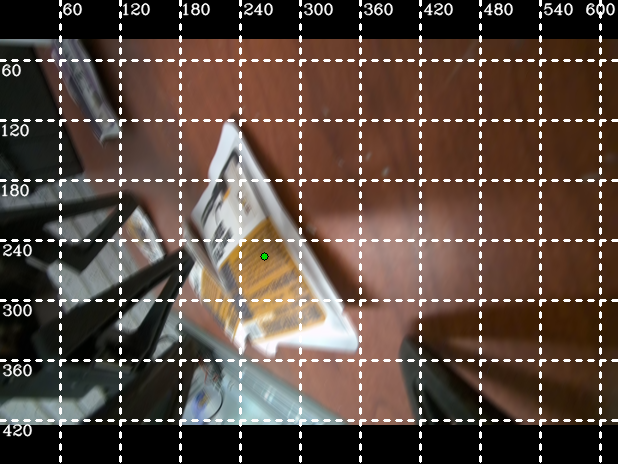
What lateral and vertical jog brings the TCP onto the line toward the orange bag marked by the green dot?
0.021 metres left and 0.017 metres up, then it's aligned.
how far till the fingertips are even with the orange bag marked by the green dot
0.044 metres more.
